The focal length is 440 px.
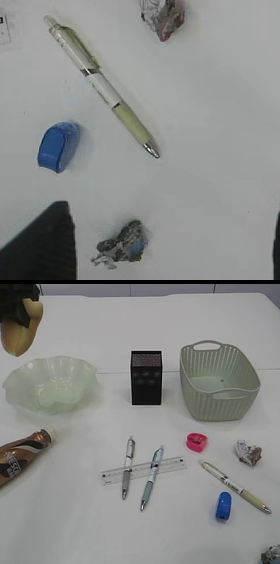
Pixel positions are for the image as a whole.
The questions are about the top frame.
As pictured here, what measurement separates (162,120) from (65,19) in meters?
0.118

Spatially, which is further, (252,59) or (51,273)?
(252,59)

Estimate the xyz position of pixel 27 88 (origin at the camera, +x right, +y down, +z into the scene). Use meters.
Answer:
(-0.095, -0.044, 0.380)

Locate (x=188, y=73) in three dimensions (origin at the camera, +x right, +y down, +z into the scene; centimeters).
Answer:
(4.0, -5.5, 35.5)

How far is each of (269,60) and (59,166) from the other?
187 mm

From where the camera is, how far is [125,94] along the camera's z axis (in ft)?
1.199

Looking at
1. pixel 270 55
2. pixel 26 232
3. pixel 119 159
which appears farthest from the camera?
pixel 119 159

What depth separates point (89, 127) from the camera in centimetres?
37.2

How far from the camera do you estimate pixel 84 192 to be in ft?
1.237

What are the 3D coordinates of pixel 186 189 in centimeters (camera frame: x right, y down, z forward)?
(3.8, 4.1, 36.1)

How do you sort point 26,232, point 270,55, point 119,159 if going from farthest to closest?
point 119,159, point 270,55, point 26,232

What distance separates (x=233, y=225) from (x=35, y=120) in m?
0.188

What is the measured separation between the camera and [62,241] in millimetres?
109

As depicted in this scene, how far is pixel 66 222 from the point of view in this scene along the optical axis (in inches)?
4.37

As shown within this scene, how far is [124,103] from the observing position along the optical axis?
1.182ft

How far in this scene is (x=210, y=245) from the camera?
1.184 ft

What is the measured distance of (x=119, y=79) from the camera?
1.199ft

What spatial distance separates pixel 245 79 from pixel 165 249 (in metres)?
0.155

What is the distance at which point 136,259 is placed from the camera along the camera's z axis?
0.354 metres

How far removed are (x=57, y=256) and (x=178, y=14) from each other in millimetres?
260

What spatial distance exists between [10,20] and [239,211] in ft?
0.819

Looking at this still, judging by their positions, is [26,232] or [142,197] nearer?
[26,232]

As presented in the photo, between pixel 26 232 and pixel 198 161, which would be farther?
pixel 198 161
